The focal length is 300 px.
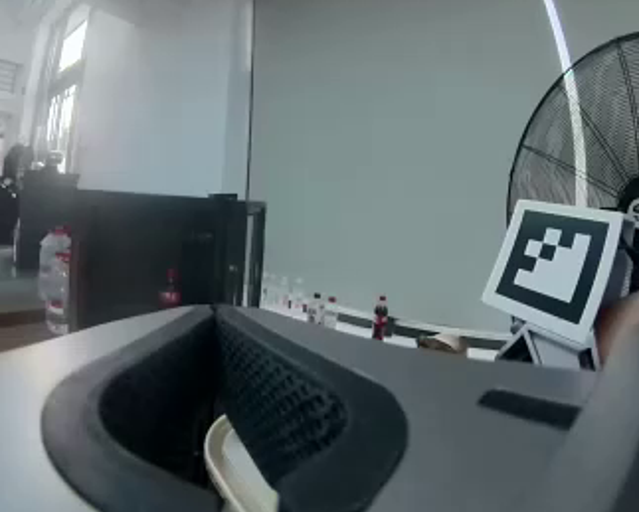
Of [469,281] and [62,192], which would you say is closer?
[469,281]

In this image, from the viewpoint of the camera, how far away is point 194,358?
0.101 meters

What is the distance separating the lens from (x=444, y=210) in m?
1.639

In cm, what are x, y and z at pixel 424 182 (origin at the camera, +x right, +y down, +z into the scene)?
(57.7, -36.8, 164.9)

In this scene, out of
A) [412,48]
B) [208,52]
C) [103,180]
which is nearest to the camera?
[412,48]

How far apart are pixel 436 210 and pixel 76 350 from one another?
1749mm

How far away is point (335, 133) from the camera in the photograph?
1.775 metres

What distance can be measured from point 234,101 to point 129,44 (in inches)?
67.44

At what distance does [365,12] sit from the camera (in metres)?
1.545

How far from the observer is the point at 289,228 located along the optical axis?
78.17 inches

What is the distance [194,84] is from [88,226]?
5.964 ft

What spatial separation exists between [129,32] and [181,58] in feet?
3.638

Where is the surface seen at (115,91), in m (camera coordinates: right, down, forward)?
(-2.048, -1.640, 2.259)

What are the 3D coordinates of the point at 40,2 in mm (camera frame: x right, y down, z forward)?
(-3782, -3460, 1938)

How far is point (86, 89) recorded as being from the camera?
2.474m

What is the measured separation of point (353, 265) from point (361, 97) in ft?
3.273

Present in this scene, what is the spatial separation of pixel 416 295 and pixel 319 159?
0.969 meters

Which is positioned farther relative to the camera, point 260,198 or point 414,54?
point 260,198

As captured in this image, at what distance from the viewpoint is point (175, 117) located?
197.7cm

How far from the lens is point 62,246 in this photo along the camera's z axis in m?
1.611

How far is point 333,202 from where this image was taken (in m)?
1.852

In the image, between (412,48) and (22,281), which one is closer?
(412,48)

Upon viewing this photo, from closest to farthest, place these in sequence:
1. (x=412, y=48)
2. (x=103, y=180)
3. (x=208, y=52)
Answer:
(x=412, y=48), (x=208, y=52), (x=103, y=180)
